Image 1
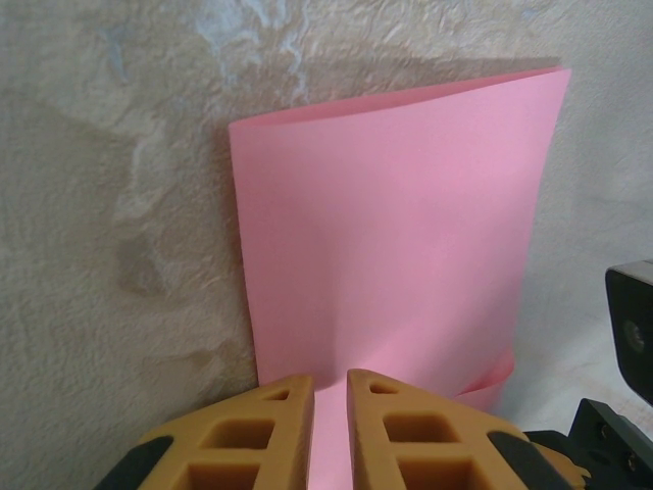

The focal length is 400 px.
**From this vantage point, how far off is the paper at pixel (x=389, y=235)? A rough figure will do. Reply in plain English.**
About 9 cm from the camera.

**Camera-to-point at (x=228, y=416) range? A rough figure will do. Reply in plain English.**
About 7 cm from the camera.

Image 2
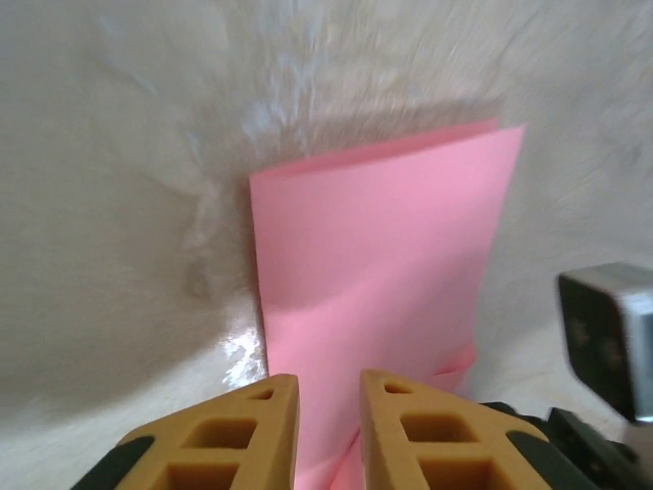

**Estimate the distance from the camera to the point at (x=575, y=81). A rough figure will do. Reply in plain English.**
It's roughly 16 cm from the lens.

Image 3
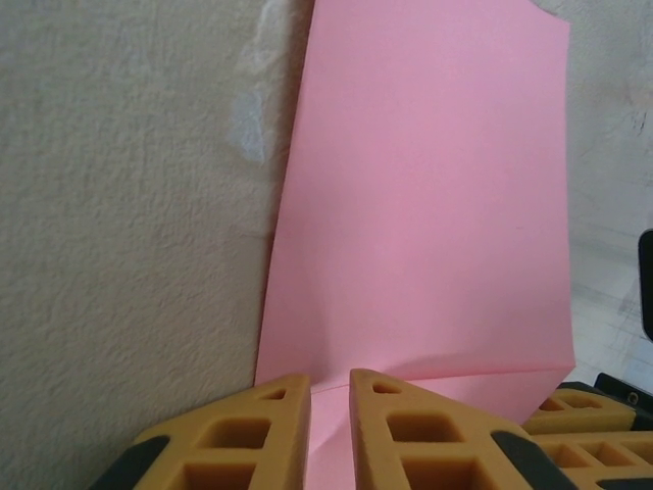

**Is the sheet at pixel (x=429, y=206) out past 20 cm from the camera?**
no

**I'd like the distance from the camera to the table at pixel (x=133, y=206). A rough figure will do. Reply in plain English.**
I'd estimate 6 cm.

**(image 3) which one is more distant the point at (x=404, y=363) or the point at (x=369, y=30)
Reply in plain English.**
Probably the point at (x=404, y=363).

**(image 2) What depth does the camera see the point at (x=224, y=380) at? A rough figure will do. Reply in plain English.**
Somewhere near 11 cm.

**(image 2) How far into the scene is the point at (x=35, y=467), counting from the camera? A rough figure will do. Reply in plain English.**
Depth: 8 cm.

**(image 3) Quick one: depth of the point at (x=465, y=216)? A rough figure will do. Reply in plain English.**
It's roughly 12 cm from the lens.

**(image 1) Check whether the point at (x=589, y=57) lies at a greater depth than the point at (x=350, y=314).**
yes

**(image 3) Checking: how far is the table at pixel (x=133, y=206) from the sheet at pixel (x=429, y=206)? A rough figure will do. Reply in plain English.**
7 cm

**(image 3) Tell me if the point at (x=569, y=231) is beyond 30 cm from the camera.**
no

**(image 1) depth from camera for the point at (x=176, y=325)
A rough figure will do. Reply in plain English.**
Close to 7 cm.

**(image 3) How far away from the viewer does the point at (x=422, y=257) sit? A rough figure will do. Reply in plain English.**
Approximately 11 cm.

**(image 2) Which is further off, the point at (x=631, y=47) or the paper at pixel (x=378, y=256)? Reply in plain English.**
I think the point at (x=631, y=47).

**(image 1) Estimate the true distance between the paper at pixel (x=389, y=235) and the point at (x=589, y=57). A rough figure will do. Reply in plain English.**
Approximately 8 cm.

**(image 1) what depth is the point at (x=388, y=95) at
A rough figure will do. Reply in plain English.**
Looks like 8 cm.

